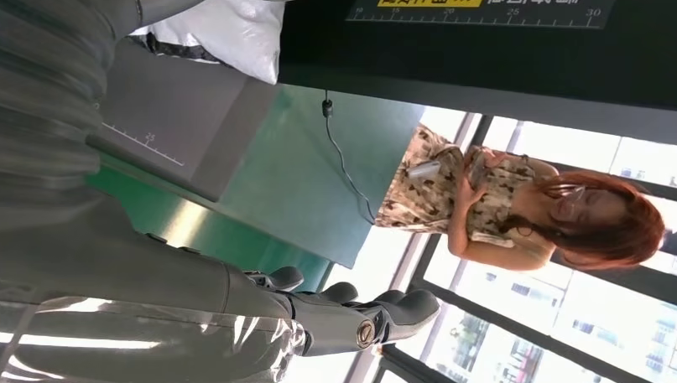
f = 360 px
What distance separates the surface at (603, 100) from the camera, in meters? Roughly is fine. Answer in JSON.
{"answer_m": 0.18}
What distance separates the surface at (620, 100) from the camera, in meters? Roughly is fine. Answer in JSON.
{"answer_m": 0.17}
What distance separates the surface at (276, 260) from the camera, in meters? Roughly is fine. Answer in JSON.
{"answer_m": 0.52}
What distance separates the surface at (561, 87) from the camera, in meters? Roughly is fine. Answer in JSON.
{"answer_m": 0.19}
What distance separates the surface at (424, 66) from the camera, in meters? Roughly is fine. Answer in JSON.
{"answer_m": 0.24}
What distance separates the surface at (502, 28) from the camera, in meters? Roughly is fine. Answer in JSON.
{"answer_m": 0.22}
